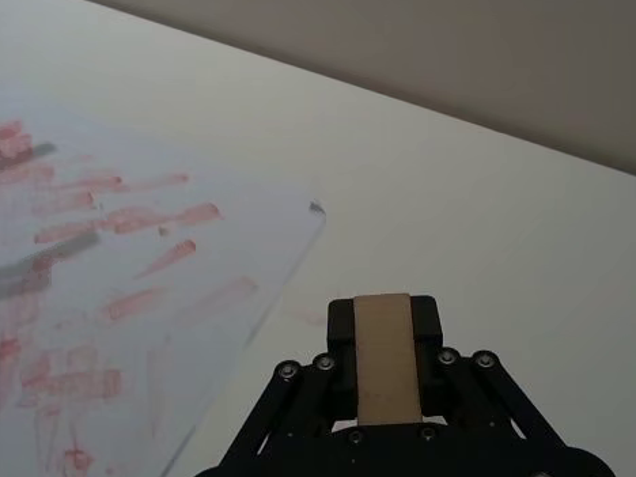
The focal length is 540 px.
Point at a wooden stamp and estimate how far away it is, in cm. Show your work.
Pixel: (383, 359)
Edges: (356, 360), (414, 357)
Size in pixels = sqrt((414 - 356)^2 + (360 - 357)^2) = 58 px
Physical size: about 1.6 cm
Distance from the camera = focal length * physical size / size in pixels = 540 * 1.6 / 58 = 14.9 cm
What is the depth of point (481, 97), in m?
0.393
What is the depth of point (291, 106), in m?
0.368
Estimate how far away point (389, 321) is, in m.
0.152
